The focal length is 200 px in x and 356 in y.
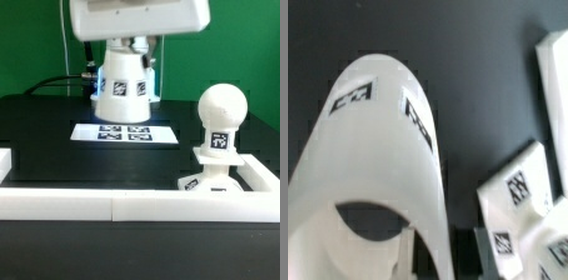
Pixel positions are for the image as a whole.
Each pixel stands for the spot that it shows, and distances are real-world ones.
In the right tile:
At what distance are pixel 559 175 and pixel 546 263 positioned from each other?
0.338 feet

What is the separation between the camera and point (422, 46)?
0.224 metres

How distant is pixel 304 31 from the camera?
0.206 m

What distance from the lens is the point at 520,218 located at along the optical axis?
0.243 metres

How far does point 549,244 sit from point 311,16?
0.911 feet

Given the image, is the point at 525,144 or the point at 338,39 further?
the point at 525,144

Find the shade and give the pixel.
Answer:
[376, 175]

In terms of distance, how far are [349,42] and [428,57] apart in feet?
0.281

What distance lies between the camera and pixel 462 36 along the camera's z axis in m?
0.229

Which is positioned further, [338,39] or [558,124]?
[558,124]

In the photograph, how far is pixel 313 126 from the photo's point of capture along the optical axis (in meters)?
0.219

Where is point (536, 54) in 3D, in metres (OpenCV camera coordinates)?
(0.130, -0.057, 0.242)

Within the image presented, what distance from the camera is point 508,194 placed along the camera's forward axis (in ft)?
0.808

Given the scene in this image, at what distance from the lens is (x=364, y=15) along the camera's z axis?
21.2 centimetres

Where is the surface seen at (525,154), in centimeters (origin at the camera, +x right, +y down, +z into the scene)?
(12.2, 1.2, 25.4)

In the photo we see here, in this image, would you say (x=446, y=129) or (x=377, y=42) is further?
(x=446, y=129)

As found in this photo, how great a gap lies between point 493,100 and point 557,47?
0.073 metres

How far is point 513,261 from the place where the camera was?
0.856 feet
